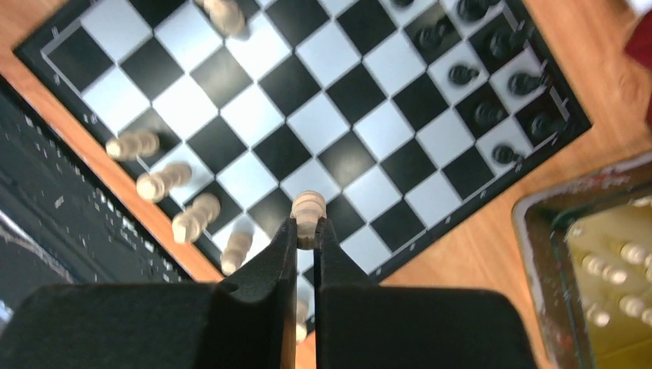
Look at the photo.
Prompt: Would the spot at (527, 170) be more than 0.47 m from the camera in this shot?
Response: No.

Prompt: Can you tell me which is farther away, the spot at (328, 88) or the spot at (177, 324)?
Response: The spot at (328, 88).

Prompt: How far back from the lens is the spot at (306, 43)? Give it in metres.
Response: 0.214 m.

Prompt: Please identify which of the spot at (449, 127) and the spot at (334, 321) is nearest the camera.
Response: The spot at (334, 321).

Prompt: I need the actual distance from the spot at (177, 324) to the spot at (328, 88), not the on-screen one. Give it in metres.
Response: 0.205 m.

